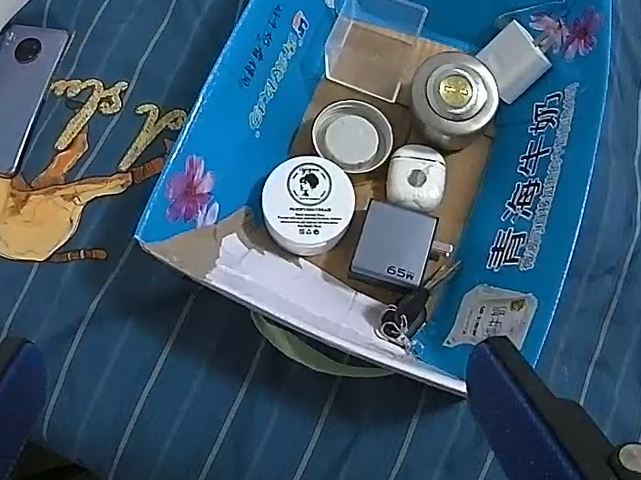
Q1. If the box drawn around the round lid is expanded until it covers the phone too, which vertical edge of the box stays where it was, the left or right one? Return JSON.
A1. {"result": "right"}

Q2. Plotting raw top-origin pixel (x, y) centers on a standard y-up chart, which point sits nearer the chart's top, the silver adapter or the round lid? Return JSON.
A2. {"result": "the silver adapter"}

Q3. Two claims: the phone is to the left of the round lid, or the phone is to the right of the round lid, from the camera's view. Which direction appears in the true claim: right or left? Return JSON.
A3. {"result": "left"}

